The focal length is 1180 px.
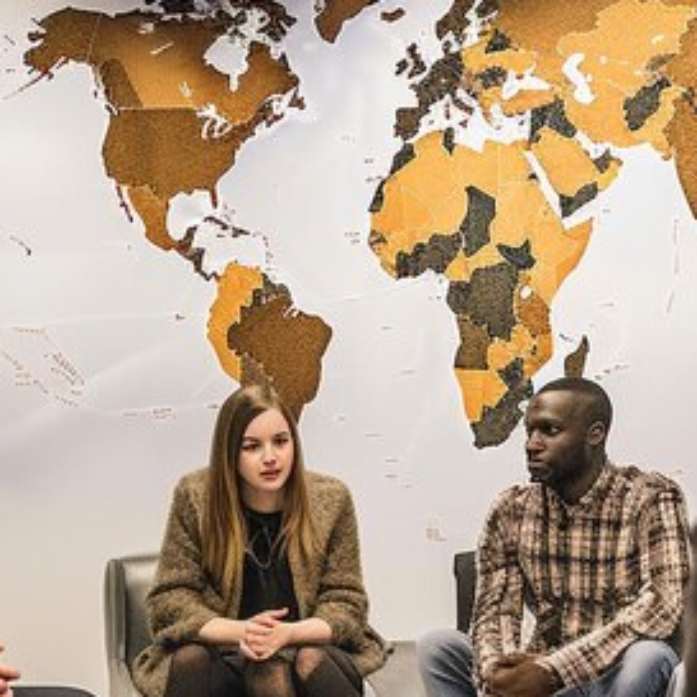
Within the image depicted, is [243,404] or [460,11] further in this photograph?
[460,11]

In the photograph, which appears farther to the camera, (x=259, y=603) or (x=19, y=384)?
(x=19, y=384)

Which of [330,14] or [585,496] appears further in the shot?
[330,14]

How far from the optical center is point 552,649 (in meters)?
3.27

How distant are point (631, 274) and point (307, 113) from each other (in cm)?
135

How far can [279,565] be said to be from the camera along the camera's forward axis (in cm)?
332

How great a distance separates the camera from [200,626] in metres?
3.10

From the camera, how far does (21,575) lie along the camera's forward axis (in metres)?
3.82

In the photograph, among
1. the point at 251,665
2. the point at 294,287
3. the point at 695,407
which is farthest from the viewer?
the point at 294,287

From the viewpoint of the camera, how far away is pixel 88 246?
13.4ft

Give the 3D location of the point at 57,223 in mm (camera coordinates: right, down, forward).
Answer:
(-953, -397, 4021)

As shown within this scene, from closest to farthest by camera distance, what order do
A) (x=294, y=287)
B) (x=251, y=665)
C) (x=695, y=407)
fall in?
(x=251, y=665)
(x=695, y=407)
(x=294, y=287)

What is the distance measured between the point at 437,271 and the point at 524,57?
2.42 ft

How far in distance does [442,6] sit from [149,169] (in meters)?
1.15

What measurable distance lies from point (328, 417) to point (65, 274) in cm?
102

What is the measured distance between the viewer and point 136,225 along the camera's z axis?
4229mm

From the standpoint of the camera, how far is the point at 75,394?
402 centimetres

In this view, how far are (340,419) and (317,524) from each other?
88 centimetres

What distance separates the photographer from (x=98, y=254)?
13.5ft

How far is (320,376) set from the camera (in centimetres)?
428

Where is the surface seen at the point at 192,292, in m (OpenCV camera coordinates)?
(-0.55, -0.19, 4.30)

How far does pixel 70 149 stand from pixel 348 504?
1.56m

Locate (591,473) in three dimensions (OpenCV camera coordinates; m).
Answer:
(0.70, 0.36, 3.34)
